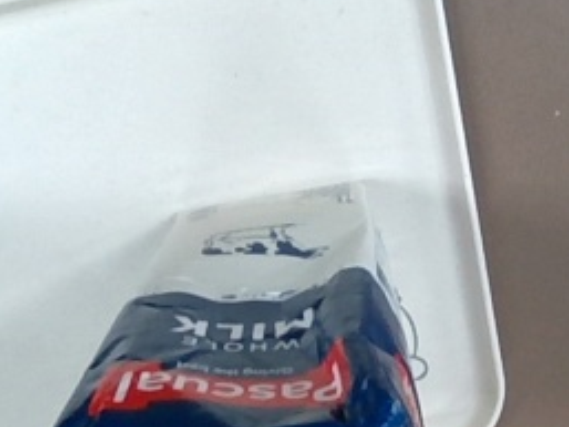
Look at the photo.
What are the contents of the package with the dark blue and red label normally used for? Drinking or cooking
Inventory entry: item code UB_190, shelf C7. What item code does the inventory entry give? The inventory entry gives the item code UB_190.
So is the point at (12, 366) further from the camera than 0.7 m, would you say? No
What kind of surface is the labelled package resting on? It is resting on a white tray with a raised rim.
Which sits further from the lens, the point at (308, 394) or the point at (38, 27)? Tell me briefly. My answer is the point at (38, 27).
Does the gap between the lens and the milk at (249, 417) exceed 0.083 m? Yes
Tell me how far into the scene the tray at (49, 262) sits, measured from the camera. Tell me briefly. Approximately 0.343 m.
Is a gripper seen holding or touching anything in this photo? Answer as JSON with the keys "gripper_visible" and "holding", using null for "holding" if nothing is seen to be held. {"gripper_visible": false, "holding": null}
